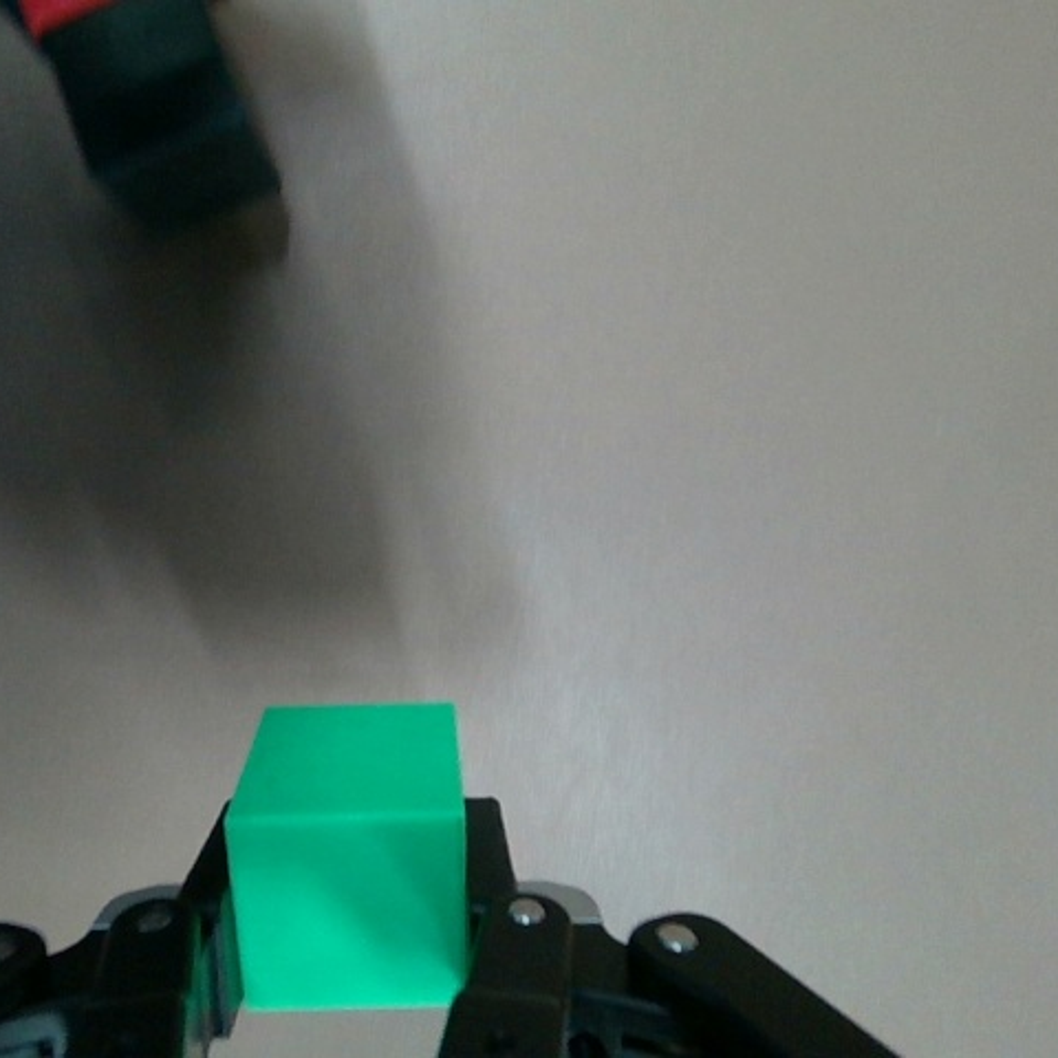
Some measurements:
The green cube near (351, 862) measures 3.5cm across.
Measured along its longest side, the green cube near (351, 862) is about 4.9cm.
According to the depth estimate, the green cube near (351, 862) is 12.5cm from the camera.
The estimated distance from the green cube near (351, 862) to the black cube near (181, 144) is 14.2cm.
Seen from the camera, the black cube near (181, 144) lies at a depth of 17.4cm.
